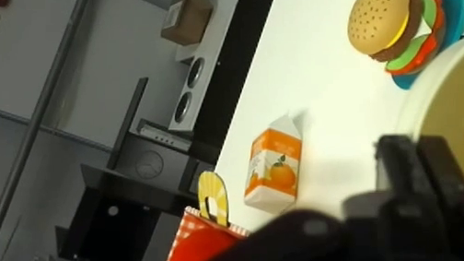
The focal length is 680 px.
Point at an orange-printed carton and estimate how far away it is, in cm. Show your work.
Pixel: (275, 154)
Opposite edges: (268, 211), (281, 117)
Size in the image = √((281 − 268)² + (211 − 117)²) = 95 px
True size ≈ 10.1 cm
Depth = focal length × true size / size in the image = 680 × 10.1 / 95 = 72.3 cm
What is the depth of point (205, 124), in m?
2.379
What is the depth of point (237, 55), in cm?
242.2
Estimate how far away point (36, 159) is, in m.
2.710
